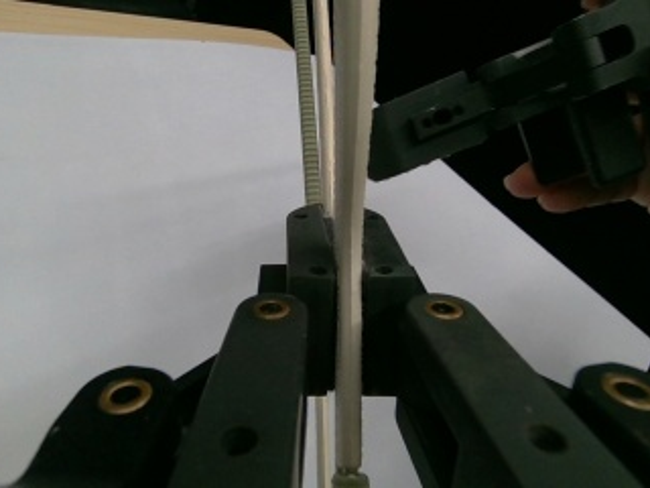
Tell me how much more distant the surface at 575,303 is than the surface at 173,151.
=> 106 mm
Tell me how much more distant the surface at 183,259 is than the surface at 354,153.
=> 183 mm
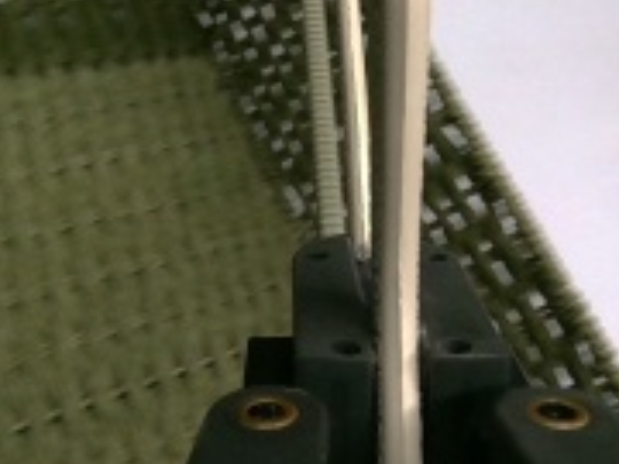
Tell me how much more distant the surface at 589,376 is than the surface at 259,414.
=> 155 mm
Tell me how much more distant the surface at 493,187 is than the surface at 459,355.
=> 163 mm
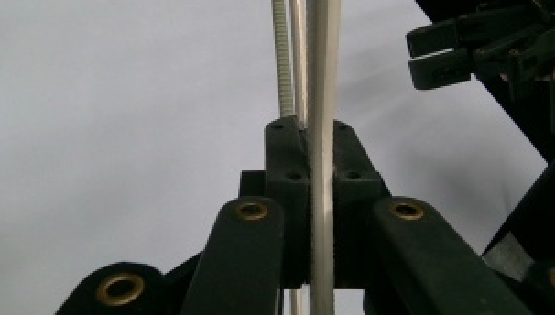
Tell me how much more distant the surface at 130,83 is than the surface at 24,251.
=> 76 mm
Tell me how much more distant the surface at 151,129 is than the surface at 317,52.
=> 212 mm
